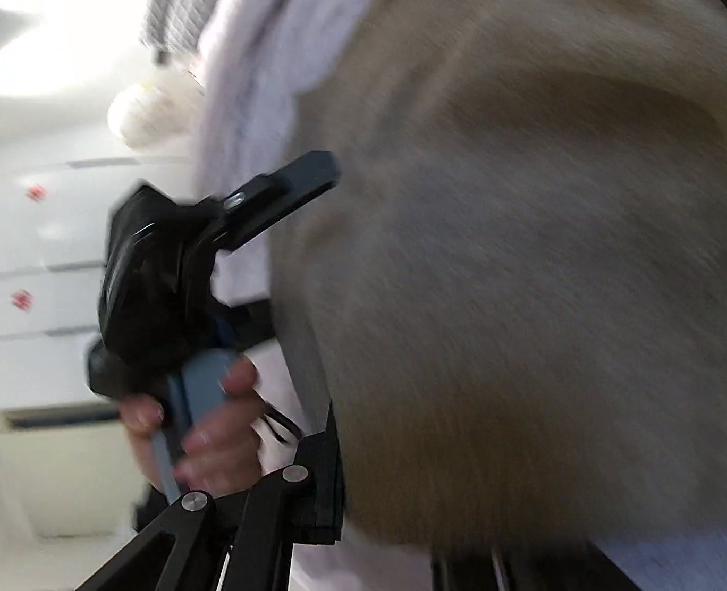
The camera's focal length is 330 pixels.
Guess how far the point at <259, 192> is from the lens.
The camera is 12.6 centimeters from the point at <259, 192>.
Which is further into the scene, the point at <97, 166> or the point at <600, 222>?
Probably the point at <97, 166>.
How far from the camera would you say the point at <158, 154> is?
Estimated at 185.1 centimeters.
